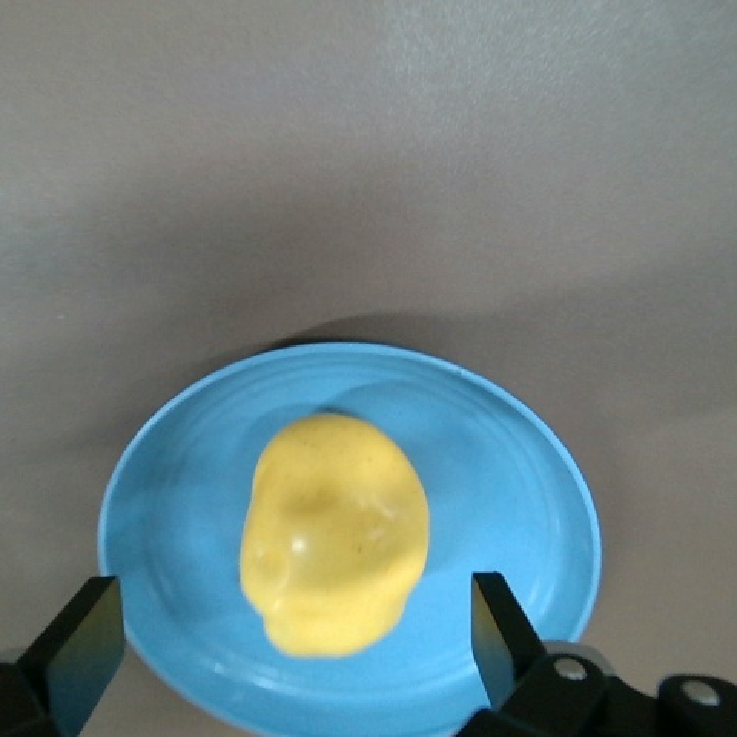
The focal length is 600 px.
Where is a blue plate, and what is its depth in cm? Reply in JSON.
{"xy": [512, 510], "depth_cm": 24.2}
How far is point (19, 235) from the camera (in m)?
0.23
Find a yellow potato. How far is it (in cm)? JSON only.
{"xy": [335, 544], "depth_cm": 19.5}
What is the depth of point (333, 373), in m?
0.23
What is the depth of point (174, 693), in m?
0.31
